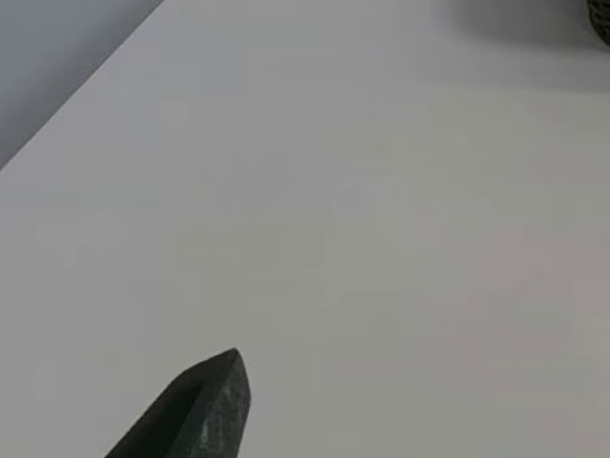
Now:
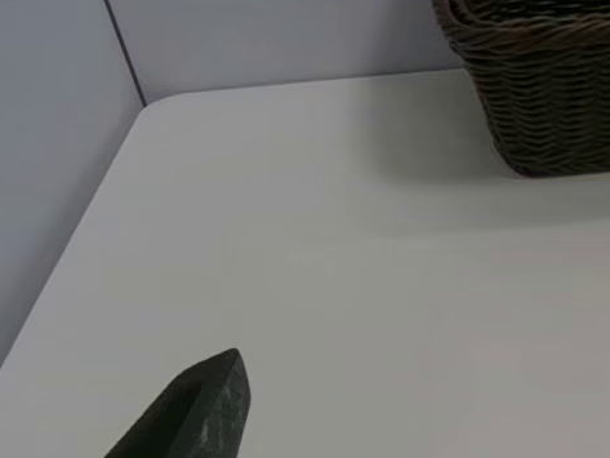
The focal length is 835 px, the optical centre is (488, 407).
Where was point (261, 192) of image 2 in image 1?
[329, 35]
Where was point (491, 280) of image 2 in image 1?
[575, 138]
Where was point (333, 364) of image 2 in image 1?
[389, 193]
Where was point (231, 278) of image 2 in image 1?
[287, 104]
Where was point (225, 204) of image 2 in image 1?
[289, 40]
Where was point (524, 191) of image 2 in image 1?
out of view
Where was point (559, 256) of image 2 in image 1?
out of view
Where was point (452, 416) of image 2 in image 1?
[518, 255]
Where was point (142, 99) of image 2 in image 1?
out of view
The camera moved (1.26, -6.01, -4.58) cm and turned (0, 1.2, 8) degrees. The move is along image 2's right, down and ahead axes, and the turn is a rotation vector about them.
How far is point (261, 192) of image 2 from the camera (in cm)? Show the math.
In image 1: (329, 35)
Lens distortion: small
With the camera's turn undone = (329, 35) rotated by (0, -1.2, -8) degrees = (260, 60)
Shift in y = 60 - 192 = -132 px
Pixels from centre = 60 - 407 = -347 px
Depth = (focal length * move down - pixels from centre * move ahead) / shift = (835 * (-6.01) - (-347) * (-4.58)) / (-132) = (-5018.35 - 1589.26) / (-132) = -6607.61 / (-132) = 50.1 cm
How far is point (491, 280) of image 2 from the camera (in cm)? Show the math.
In image 1: (575, 138)
Lens distortion: small
With the camera's turn undone = (575, 138) rotated by (0, -1.2, -8) degrees = (519, 130)
Shift in y = 130 - 280 = -150 px
Pixels from centre = 130 - 407 = -277 px
Depth = (focal length * move down - pixels from centre * move ahead) / shift = (835 * (-6.01) - (-277) * (-4.58)) / (-150) = (-5018.35 - 1268.66) / (-150) = -6287.01 / (-150) = 41.9 cm
